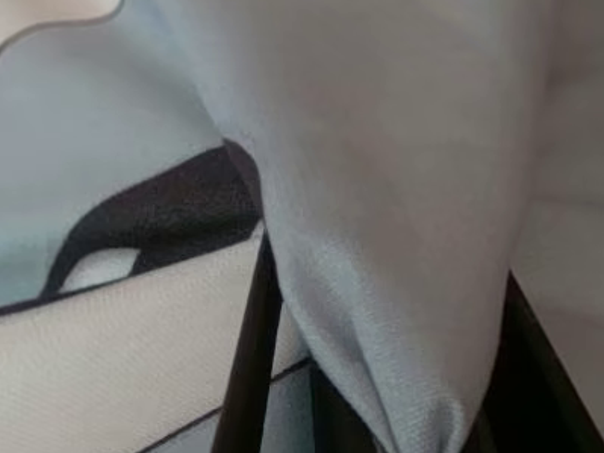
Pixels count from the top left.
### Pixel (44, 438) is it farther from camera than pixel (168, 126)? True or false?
false

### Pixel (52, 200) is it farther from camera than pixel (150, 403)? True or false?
true

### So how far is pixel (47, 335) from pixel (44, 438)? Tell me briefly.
About 1.7 cm.

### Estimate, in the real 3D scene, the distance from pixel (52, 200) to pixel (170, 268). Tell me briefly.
roughly 3.3 cm

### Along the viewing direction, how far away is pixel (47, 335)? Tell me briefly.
It's 13.5 cm away.

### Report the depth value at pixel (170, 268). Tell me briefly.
13.2 cm.

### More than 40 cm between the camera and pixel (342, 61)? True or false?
false

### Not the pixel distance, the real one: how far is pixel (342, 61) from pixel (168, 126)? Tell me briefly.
It comes to 2.9 cm.

